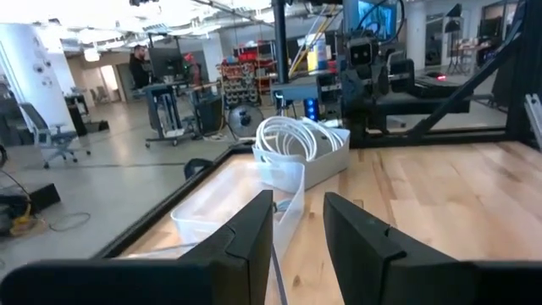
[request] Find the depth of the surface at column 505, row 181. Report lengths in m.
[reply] About 0.369 m.
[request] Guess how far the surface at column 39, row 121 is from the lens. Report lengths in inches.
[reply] About 137.8 in.
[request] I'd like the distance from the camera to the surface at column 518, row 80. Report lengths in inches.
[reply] About 22.3 in.
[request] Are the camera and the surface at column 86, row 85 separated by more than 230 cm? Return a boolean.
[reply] True
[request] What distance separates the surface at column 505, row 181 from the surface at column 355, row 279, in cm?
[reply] About 41.5 cm.
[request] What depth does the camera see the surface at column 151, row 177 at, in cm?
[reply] About 275.2 cm.
